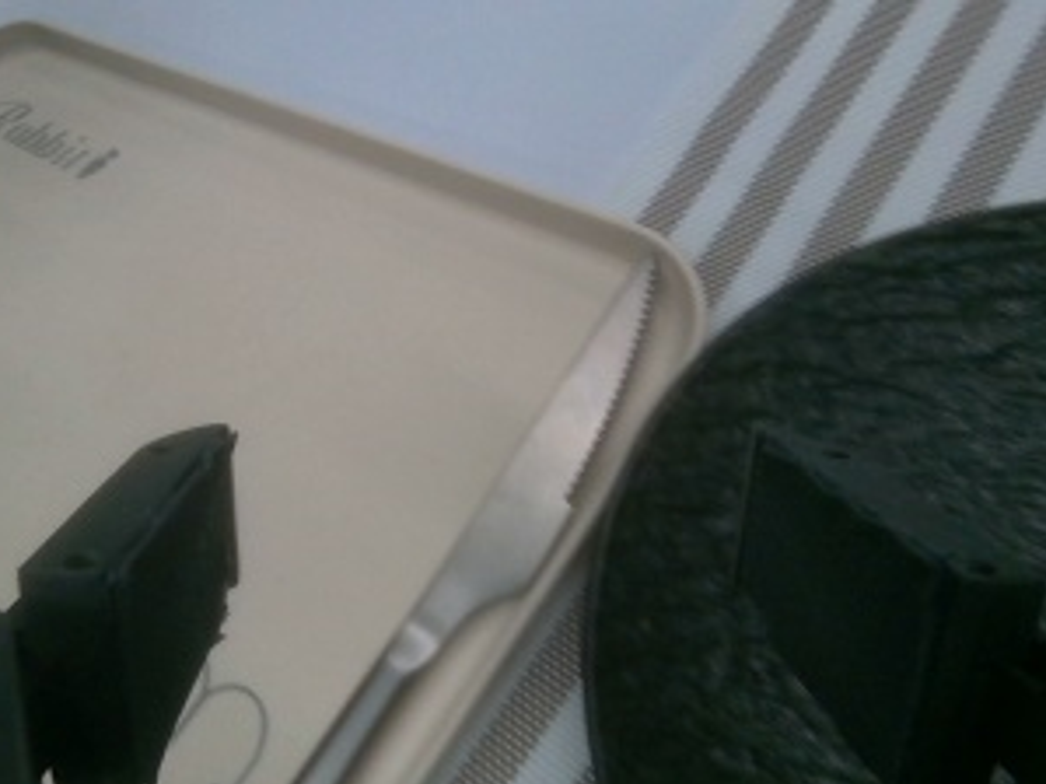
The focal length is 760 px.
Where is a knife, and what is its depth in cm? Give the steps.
Pixel: (502, 551)
Edges: (457, 548), (521, 591)
Size in pixels = sqrt((521 - 457)**2 + (591 - 548)**2) = 77 px
Real size ~ 1.9 cm
Distance from the camera = focal length * real size / size in pixels = 760 * 1.9 / 77 = 18.8 cm
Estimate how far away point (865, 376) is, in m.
0.174
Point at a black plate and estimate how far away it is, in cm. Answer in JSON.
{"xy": [953, 355], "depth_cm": 17.1}
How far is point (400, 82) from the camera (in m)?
0.289
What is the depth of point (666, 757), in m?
0.147
